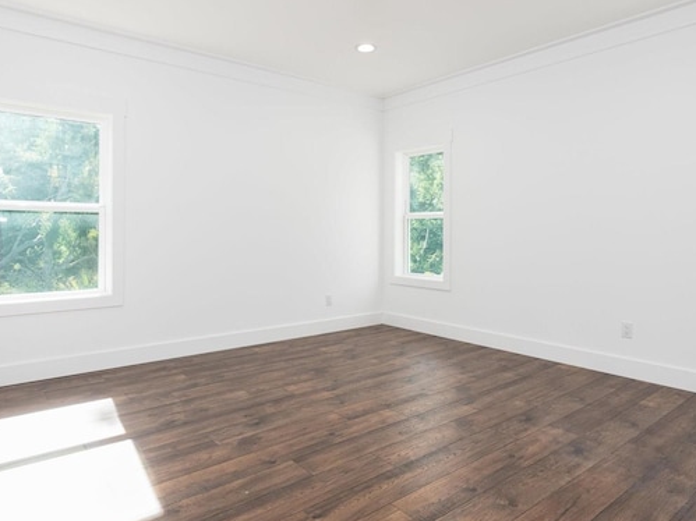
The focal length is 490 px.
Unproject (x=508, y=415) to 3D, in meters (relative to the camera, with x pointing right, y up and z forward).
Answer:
(0.98, -0.95, 3.04)

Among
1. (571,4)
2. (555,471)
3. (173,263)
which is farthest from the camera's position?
(173,263)

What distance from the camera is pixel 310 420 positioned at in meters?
2.96

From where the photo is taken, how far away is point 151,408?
10.3 ft

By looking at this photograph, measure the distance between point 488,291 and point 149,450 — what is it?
11.1ft

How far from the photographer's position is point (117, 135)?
400 centimetres

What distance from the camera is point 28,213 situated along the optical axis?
12.3ft

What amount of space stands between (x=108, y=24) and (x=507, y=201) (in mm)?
3747

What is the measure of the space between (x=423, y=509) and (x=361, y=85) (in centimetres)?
449

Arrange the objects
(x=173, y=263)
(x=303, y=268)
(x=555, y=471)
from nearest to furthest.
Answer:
(x=555, y=471)
(x=173, y=263)
(x=303, y=268)

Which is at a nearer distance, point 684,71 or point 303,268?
point 684,71

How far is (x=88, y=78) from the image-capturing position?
3854 mm

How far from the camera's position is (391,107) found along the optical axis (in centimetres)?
581

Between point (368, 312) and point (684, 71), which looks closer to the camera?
point (684, 71)

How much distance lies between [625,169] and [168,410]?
12.4 ft

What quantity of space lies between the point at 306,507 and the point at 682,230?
3.23 m

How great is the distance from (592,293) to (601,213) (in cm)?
66

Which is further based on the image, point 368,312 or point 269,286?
point 368,312

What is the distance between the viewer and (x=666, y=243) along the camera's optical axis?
11.9 ft

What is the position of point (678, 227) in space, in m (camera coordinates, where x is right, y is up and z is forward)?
(2.40, 0.24, 3.54)

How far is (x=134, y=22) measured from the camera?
3.74 m

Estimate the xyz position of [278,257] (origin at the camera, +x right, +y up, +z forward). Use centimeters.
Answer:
(-72, 4, 506)

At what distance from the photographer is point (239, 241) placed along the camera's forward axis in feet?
15.6
